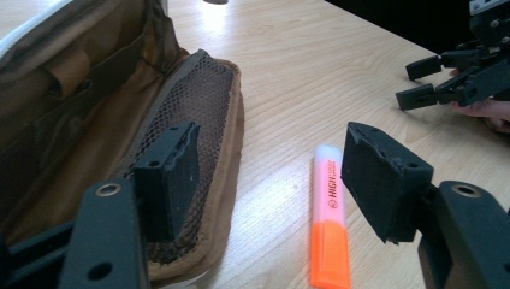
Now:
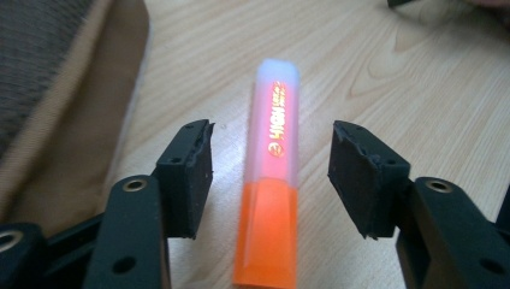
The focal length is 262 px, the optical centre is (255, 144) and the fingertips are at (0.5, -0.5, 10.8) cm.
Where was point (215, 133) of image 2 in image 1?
[288, 191]
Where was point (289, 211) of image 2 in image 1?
[344, 241]
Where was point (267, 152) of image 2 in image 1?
[327, 205]
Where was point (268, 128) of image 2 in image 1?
[326, 190]
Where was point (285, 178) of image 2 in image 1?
[340, 222]
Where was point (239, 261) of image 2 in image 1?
[316, 269]
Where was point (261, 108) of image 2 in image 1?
[320, 176]
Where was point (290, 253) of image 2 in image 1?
[347, 267]
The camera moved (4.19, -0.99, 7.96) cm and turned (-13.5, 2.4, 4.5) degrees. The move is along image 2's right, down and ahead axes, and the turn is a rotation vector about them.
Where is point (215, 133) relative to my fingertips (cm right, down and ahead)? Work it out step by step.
Same point in image 1: (288, 191)
Lens distortion: small
With the camera's turn undone = (288, 191) rotated by (13.5, -2.4, -4.5) degrees = (278, 126)
Parallax in x = 278 - 215 = 63 px
Pixels from centre = 278 - 255 = 23 px
Depth = (focal length · move right - pixels from centre · move ahead) / parallax = (262 · 4.19 - 23 · 7.96) / 63 = (1097.78 - 183.08) / 63 = 914.7 / 63 = 14.5 cm
Right of the camera = (x - centre x) · depth / focal length = (215 - 255) · 14.5 / 262 = -2.2 cm
Down from the camera = (y - centre y) · depth / focal length = (133 - 144) · 14.5 / 262 = -0.6 cm
From the fingertips = (right, down, depth) - fingertips = (-2.2, -0.6, 14.5) - (0.5, -0.5, 10.8) = (-2.7, -0.1, 3.7) cm
Between the fingers? no
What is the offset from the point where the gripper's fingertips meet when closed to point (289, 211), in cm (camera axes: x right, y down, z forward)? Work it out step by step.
Same point in image 1: (344, 241)
Lens distortion: small
With the camera's turn undone = (344, 241) rotated by (13.5, -2.4, -4.5) degrees = (332, 168)
Parallax in x = 332 - 289 = 43 px
Pixels from centre = 332 - 255 = 77 px
Depth = (focal length · move right - pixels from centre · move ahead) / parallax = (262 · 4.19 - 77 · 7.96) / 43 = (1097.78 - 612.92) / 43 = 484.86 / 43 = 11.3 cm
Right of the camera = (x - centre x) · depth / focal length = (289 - 255) · 11.3 / 262 = 1.5 cm
Down from the camera = (y - centre y) · depth / focal length = (211 - 144) · 11.3 / 262 = 2.9 cm
From the fingertips = (right, down, depth) - fingertips = (1.5, 2.9, 11.3) - (0.5, -0.5, 10.8) = (1.0, 3.4, 0.5) cm
Between the fingers? no
